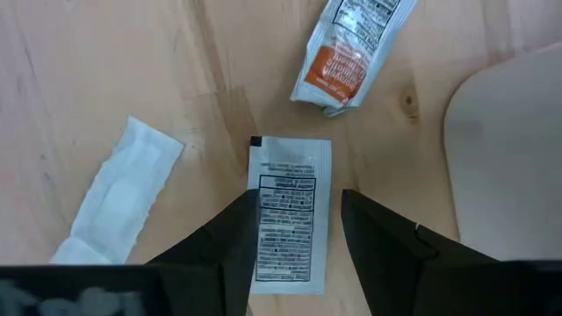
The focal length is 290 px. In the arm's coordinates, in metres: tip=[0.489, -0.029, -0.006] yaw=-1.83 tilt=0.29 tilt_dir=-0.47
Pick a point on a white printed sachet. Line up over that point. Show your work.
White printed sachet: at (290, 206)
Where the gripper would land: (307, 205)
Error right in the picture ≈ -0.007 m
Error up in the picture ≈ 0.000 m
Picture right, in the arm's axes = (cos(yaw), sin(yaw)) = (cos(-1.83), sin(-1.83)) = (-0.256, -0.967)
Picture up, in the arm's axes = (-sin(yaw), cos(yaw)) = (0.967, -0.256)
Move = error right × picture right + error up × picture up = -0.007 × (-0.256, -0.967) + 0.000 × (0.967, -0.256) = (0.002, 0.007) m
Target = tip + move = (0.489, -0.029) + (0.002, 0.007) = (0.491, -0.022) m
Distance to move = √(0.002² + 0.007²) = 0.007 m
Lined up before moving (within 0.02 m)? 0.007 < 0.02, so yes
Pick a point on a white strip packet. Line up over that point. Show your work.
White strip packet: at (118, 189)
Where the gripper would land: (307, 205)
Error right in the picture ≈ -0.068 m
Error up in the picture ≈ 0.008 m
Picture right, in the arm's axes = (cos(yaw), sin(yaw)) = (cos(-1.83), sin(-1.83)) = (-0.256, -0.967)
Picture up, in the arm's axes = (-sin(yaw), cos(yaw)) = (0.967, -0.256)
Move = error right × picture right + error up × picture up = -0.068 × (-0.256, -0.967) + 0.008 × (0.967, -0.256) = (0.025, 0.064) m
Target = tip + move = (0.489, -0.029) + (0.025, 0.064) = (0.514, 0.035) m
Distance to move = √(0.025² + 0.064²) = 0.069 m
Lined up before moving (within 0.02 m)? 0.069 ≥ 0.02, so no
